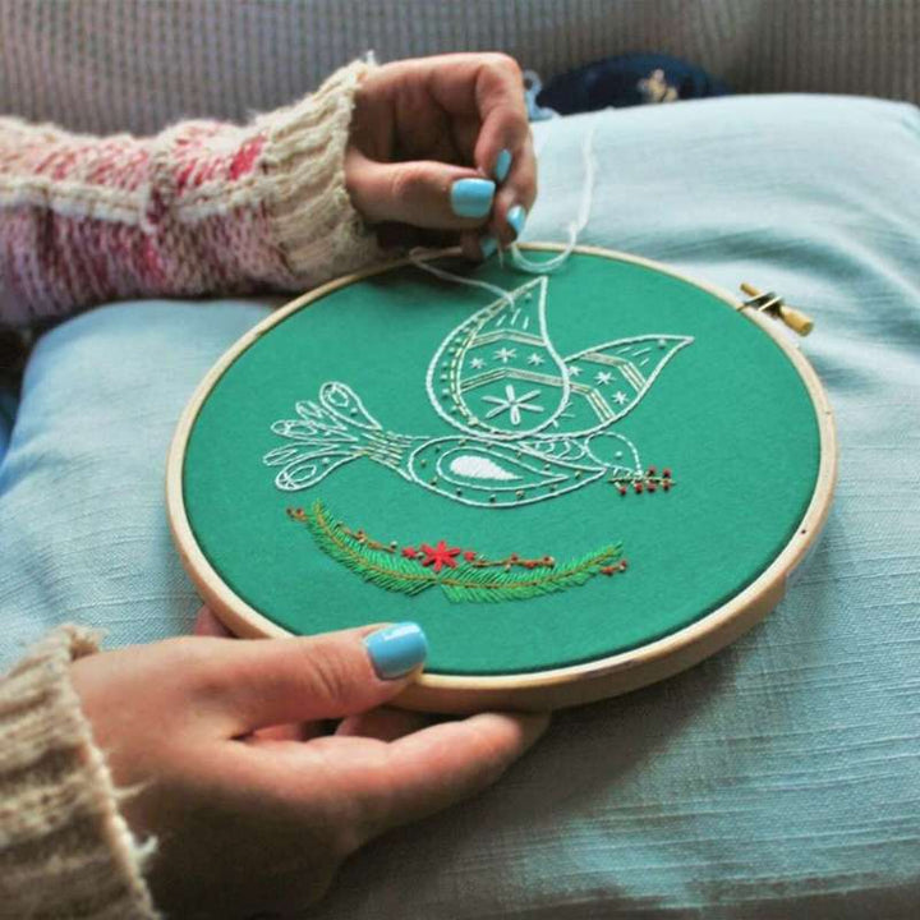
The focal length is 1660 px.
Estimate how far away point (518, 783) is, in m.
0.47
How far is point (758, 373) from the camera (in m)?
0.55
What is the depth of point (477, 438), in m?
0.54
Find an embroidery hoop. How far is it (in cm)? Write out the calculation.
Location: (560, 677)
Endpoints: (171, 529), (800, 560)
Apparent size = √((800 − 171)² + (560 − 529)²) = 630 px
Real size ≈ 18.0 cm
Depth = focal length × real size / apparent size = 1660 × 18.0 / 630 = 47.4 cm
